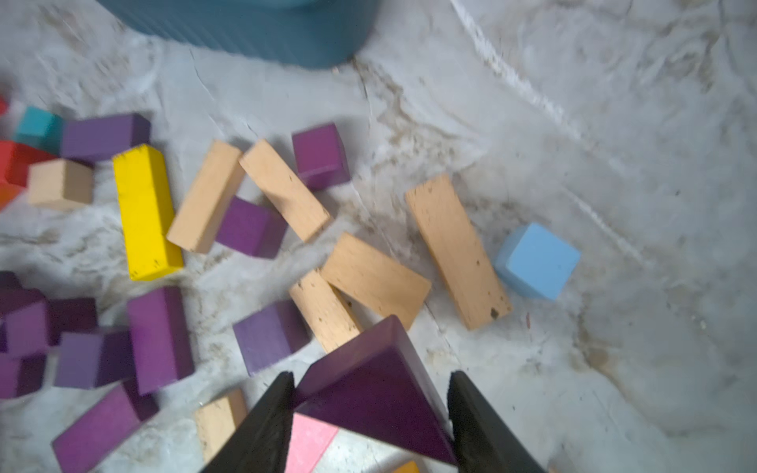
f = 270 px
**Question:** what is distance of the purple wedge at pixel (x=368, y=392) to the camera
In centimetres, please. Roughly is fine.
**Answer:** Looks like 8 centimetres.

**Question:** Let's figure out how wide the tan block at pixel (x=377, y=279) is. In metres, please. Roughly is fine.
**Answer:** About 0.03 metres.

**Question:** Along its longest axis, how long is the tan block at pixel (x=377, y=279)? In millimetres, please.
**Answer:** Best guess, 59 millimetres.

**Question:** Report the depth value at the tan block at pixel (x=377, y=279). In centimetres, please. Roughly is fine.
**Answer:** I'd estimate 15 centimetres.

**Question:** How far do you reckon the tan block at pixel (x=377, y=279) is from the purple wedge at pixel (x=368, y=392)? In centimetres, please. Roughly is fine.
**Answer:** Straight line: 7 centimetres.

